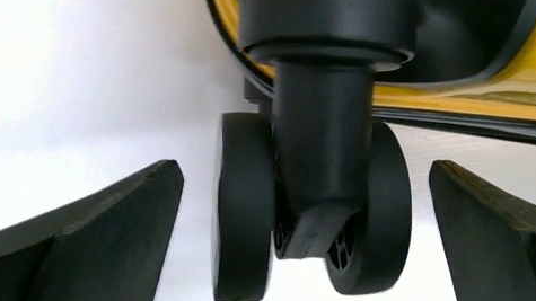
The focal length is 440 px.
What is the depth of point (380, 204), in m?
0.117
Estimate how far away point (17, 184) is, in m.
0.280
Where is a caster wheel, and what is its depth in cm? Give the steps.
Pixel: (367, 257)
Opposite edges: (353, 294), (402, 156)
Span in the image = sqrt((402 - 353)**2 + (294 - 156)**2) = 146 px
Physical span ~ 4.2 cm
Depth = focal length * physical span / span in the image = 440 * 4.2 / 146 = 12.7 cm
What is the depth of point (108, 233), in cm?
9.9
